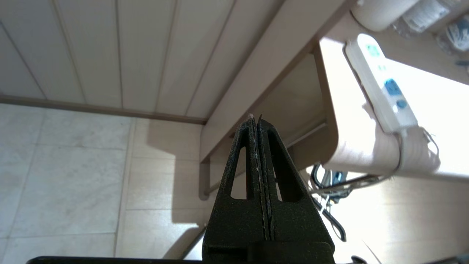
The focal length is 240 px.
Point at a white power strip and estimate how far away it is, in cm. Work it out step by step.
Position in the image: (367, 59)
Opposite edges: (356, 37), (402, 130)
Span in the image = √((402 − 356)² + (130 − 37)²) = 104 px
Physical span ≈ 16.4 cm
Distance = focal length × physical span / span in the image = 240 × 16.4 / 104 = 37.8 cm
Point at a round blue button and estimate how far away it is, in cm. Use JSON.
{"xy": [401, 103], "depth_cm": 36.0}
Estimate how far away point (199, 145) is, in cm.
99.5
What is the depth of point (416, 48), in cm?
50.9
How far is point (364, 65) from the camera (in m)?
0.377
